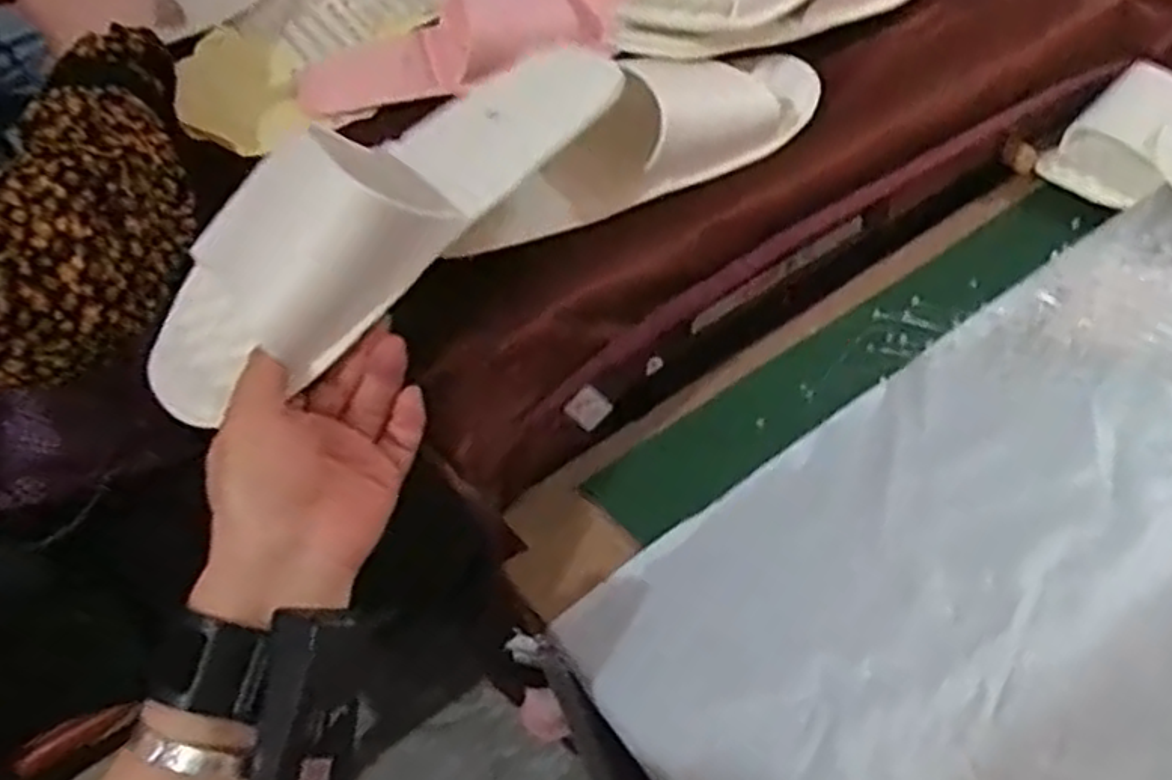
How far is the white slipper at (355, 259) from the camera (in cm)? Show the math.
Edge pixels: (180, 422), (583, 49)
True span across the view ≈ 26.3 cm
Span in pixels = √((583 − 180)² + (422 − 49)²) = 549 px
Focal length ≈ 950 px
Distance = focal length × true span ÷ span in pixels = 950 × 26.3 ÷ 549 = 45.5 cm
